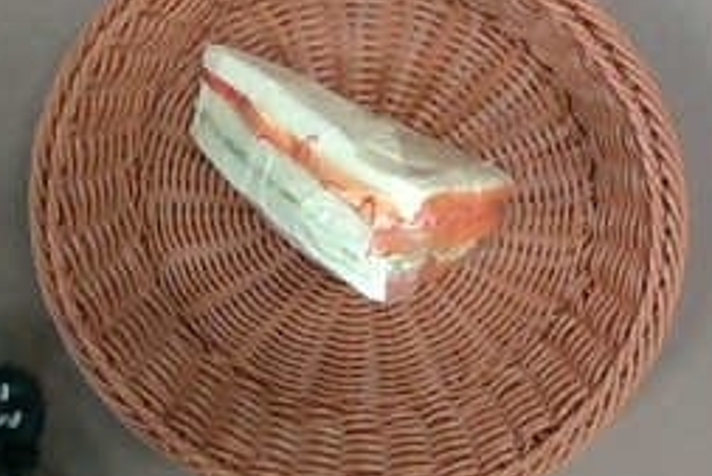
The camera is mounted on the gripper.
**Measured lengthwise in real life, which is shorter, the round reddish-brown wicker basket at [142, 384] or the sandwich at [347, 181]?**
sandwich

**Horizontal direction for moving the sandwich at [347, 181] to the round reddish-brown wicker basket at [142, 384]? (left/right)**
left

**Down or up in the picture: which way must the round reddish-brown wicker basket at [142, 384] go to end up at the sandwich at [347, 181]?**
up

